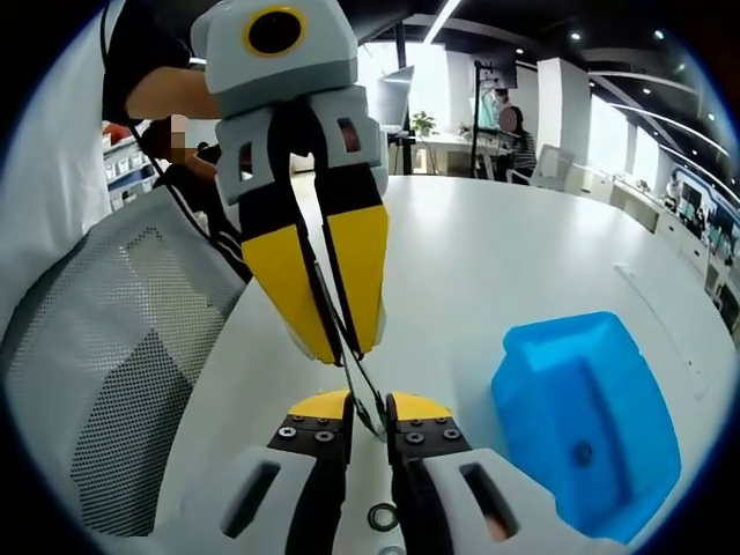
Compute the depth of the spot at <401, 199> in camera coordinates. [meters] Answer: 0.468 meters
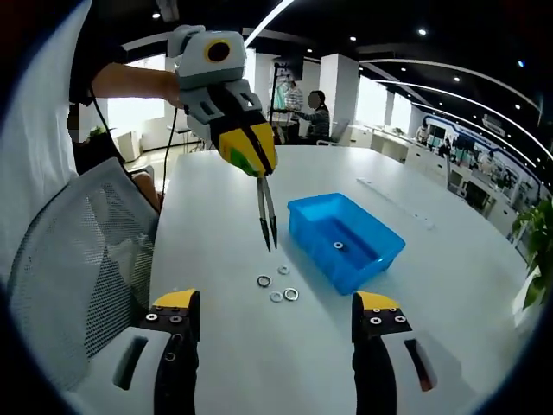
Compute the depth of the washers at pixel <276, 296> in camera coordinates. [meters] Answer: 0.204 meters
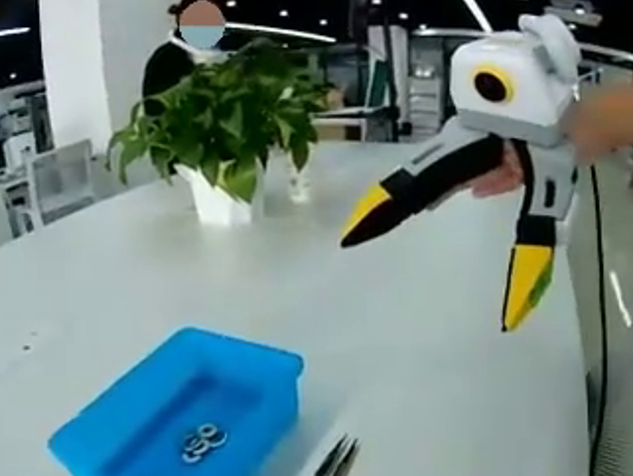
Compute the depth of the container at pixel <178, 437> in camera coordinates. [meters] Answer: 0.284 meters
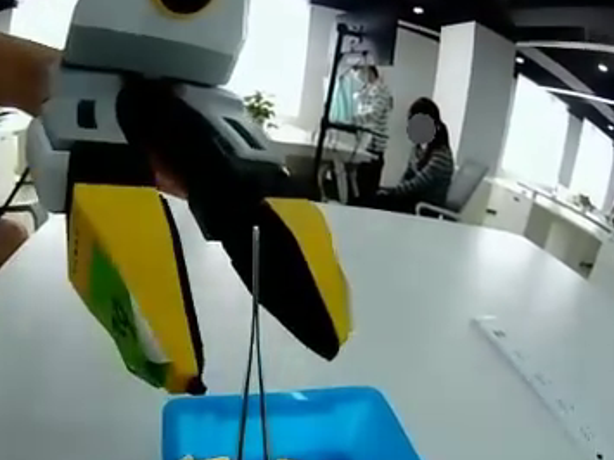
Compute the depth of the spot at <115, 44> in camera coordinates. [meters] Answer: 0.115 meters
